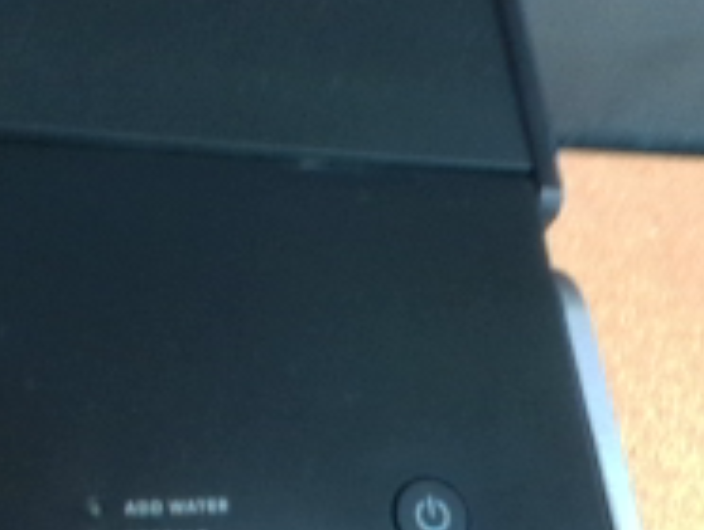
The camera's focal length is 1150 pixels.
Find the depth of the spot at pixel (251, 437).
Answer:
6.9 inches
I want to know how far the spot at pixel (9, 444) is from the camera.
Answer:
6.4 inches
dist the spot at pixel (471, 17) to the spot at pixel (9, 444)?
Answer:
4.9 inches
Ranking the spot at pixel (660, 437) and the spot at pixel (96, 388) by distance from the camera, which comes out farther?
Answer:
the spot at pixel (660, 437)
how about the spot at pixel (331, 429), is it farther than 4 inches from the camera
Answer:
yep
